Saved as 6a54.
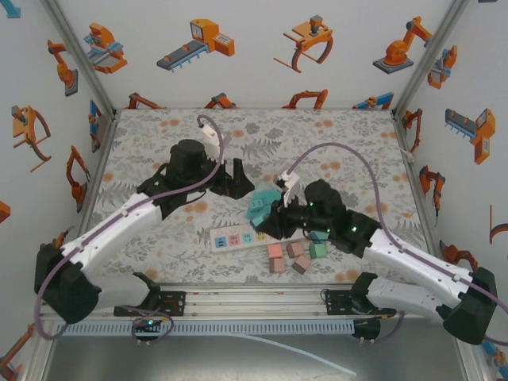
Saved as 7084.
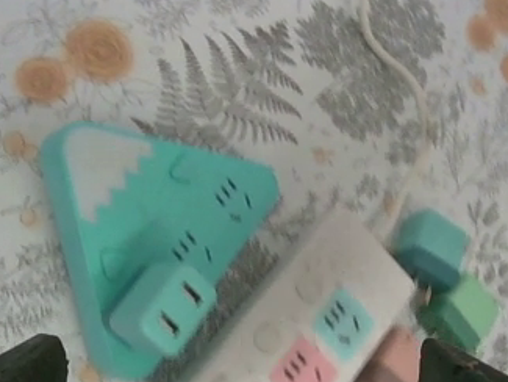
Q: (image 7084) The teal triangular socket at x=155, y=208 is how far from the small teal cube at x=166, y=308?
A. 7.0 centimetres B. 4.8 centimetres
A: A
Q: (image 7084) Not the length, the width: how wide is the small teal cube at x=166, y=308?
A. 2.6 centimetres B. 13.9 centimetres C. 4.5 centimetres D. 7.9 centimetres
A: C
